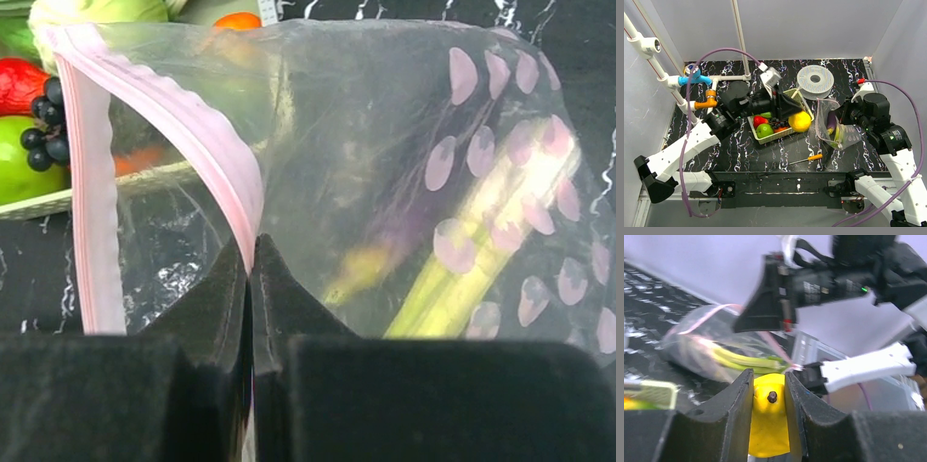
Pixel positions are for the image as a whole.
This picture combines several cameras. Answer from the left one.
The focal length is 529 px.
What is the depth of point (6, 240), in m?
0.488
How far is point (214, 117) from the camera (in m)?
0.135
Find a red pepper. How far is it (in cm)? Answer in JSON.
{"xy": [10, 85], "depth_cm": 44.7}
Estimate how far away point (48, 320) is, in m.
0.462
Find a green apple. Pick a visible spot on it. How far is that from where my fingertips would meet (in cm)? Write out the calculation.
Where the fingertips would meet: pixel (249, 243), depth ≈ 14.9 cm
Green apple: pixel (1, 161), depth ≈ 40.2 cm
Ahead = object depth - fingertip depth = 40.2 - 14.9 = 25.3 cm
Right of the fingertips ≈ -19.3 cm
Down from the fingertips ≈ -3.0 cm
Distance = √(ahead² + right² + down²) = √(25.3² + (-19.3)² + (-3.0)²) = 32.0 cm
